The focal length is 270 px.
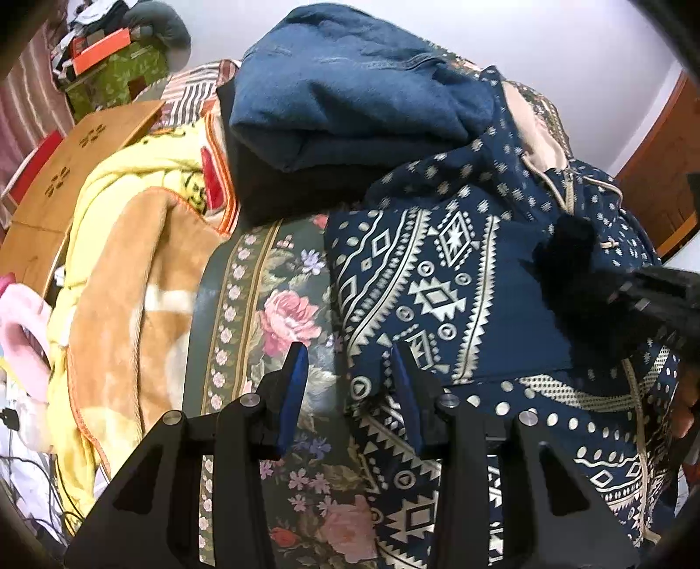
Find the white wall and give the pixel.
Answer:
(547,57)

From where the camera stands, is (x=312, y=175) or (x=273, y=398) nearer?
(x=273, y=398)

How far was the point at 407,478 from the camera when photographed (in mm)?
117

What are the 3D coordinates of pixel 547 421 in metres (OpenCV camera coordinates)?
(0.119, 0.085, 0.115)

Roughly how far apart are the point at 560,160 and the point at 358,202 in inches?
10.85

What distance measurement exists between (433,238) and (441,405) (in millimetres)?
145

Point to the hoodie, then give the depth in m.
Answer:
[437,280], 0.178 m

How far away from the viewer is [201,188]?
0.25 metres

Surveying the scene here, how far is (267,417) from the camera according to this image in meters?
0.07

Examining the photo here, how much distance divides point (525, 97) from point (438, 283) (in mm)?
691

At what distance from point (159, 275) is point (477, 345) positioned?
0.24m

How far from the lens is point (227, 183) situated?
0.26 metres

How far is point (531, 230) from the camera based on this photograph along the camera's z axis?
0.19 metres

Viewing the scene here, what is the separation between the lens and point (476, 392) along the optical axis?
13.5cm

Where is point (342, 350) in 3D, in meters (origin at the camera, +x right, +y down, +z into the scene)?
(-0.007, 0.050, 0.193)

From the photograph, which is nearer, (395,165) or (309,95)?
(309,95)

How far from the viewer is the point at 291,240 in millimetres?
237

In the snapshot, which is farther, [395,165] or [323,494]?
[395,165]

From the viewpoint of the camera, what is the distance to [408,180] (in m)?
0.21
